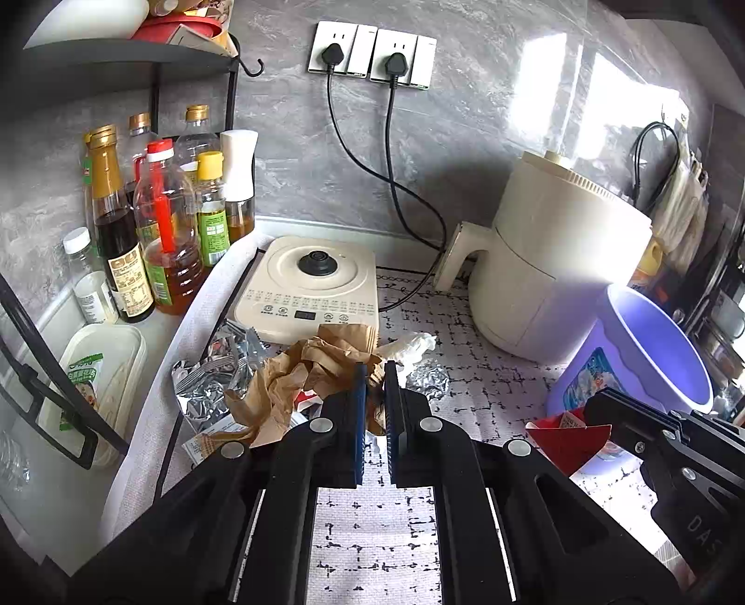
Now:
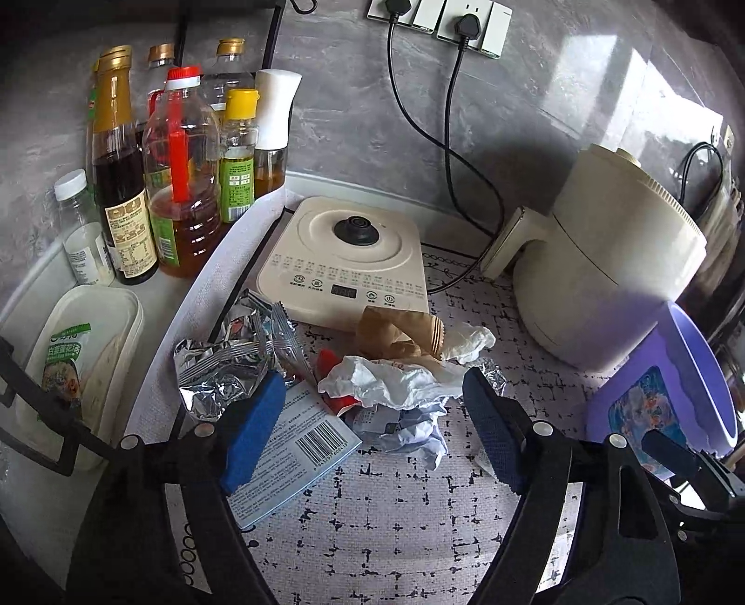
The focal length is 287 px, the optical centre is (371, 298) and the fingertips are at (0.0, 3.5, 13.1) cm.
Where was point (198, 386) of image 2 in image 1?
[191, 393]
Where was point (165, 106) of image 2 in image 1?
[149, 175]
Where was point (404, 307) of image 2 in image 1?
[356, 324]
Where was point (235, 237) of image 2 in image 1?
[216, 278]
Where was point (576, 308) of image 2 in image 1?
[520, 307]
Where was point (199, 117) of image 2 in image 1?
[177, 181]
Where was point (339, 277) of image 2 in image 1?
[301, 304]
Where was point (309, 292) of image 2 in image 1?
[276, 318]
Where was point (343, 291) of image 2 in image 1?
[304, 315]
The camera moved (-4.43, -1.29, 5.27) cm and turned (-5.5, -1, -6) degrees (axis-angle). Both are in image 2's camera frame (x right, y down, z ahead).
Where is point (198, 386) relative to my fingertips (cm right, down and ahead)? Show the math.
In image 1: (191, 393)
Lens distortion: too large to triangulate
Depth ≈ 16.1 cm
Right of the camera ≈ -11.6 cm
Down from the camera ≈ 5.9 cm
Offset = (right, down, depth) - fingertips = (-11.6, 5.9, 16.1) - (0.0, 3.5, 13.1) = (-11.6, 2.4, 3.0) cm
Is that point where the fingertips would close? no
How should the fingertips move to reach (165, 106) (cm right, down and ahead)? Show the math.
In image 1: (149, 175)
Lens distortion: too large to triangulate
Depth ≈ 15.4 cm
Right of the camera ≈ -17.6 cm
Down from the camera ≈ -16.4 cm
Offset = (right, down, depth) - fingertips = (-17.6, -16.4, 15.4) - (0.0, 3.5, 13.1) = (-17.6, -19.9, 2.3) cm
Is that point where the fingertips would close? no
